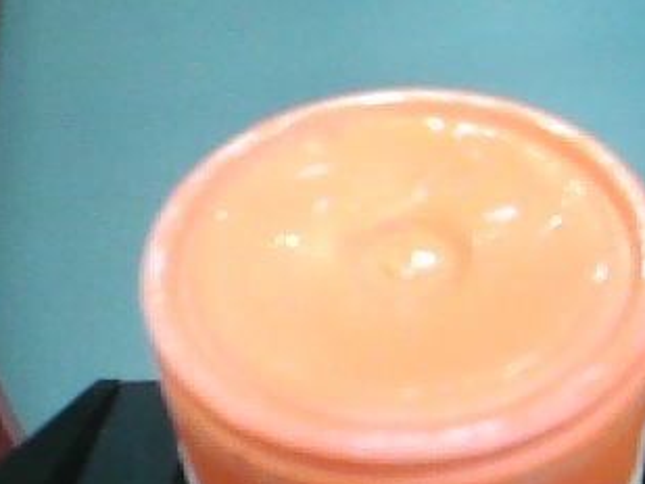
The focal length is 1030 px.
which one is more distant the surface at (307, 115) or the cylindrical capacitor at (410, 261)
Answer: The surface at (307, 115).
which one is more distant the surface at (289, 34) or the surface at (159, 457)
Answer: The surface at (289, 34).
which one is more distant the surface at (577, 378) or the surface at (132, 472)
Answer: The surface at (132, 472).
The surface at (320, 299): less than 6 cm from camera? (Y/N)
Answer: N.
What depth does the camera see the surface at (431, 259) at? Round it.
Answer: 10 cm.
